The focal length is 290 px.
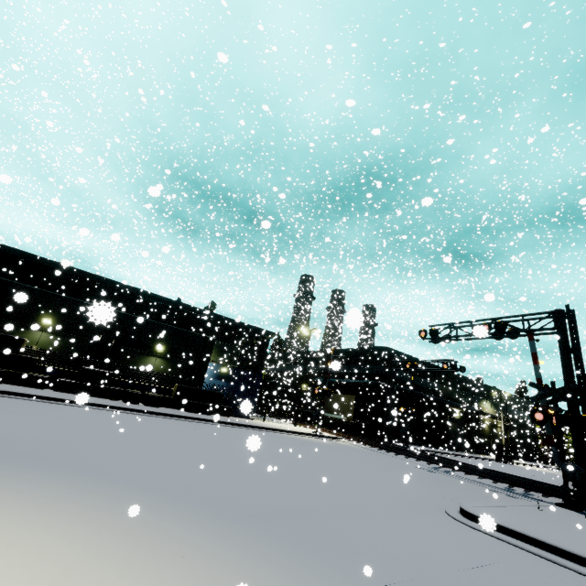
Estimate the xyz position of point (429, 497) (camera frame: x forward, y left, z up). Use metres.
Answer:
(10.55, -4.93, -7.37)

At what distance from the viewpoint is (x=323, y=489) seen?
8.88 metres

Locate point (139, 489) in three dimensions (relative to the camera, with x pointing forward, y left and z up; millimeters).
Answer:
(6121, 3204, -4103)

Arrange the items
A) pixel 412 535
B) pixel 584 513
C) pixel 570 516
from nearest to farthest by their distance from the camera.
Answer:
pixel 412 535
pixel 570 516
pixel 584 513

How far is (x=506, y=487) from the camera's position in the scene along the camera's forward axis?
51.9 feet

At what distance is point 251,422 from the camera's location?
23938mm

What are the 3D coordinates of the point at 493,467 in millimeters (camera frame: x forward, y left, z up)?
(29250, -19972, -17413)

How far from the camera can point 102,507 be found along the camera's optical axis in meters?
4.98

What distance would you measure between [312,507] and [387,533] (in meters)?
1.73

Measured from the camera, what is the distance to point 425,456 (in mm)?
22312

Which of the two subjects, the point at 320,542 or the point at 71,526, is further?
the point at 320,542

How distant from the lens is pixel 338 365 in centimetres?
466

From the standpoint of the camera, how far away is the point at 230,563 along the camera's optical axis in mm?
4055

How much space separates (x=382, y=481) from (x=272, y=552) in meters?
8.98

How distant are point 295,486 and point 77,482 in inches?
217

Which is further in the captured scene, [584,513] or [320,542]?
[584,513]

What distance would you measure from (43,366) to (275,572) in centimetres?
2260

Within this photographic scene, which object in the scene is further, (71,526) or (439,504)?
(439,504)

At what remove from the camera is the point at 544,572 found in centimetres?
587

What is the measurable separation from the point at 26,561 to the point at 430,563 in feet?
20.1

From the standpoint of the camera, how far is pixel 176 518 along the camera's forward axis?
510 centimetres

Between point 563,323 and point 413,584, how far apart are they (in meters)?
16.6

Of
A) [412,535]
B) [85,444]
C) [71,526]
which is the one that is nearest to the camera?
[71,526]
